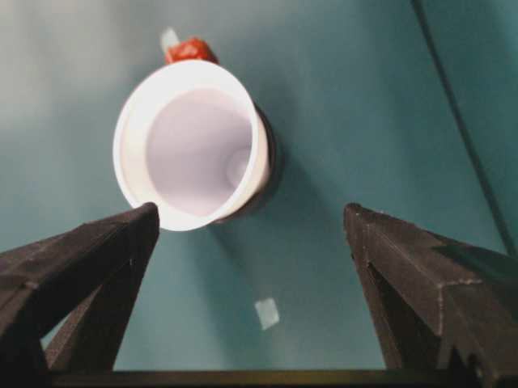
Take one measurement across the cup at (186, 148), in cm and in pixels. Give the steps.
True size ~ 7.6 cm
Edges: (122, 189), (253, 106)
Apparent size = sqrt((253 - 122)**2 + (189 - 106)**2) = 155 px
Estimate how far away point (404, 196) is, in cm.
31.8
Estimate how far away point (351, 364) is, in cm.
32.1
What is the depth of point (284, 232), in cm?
32.7
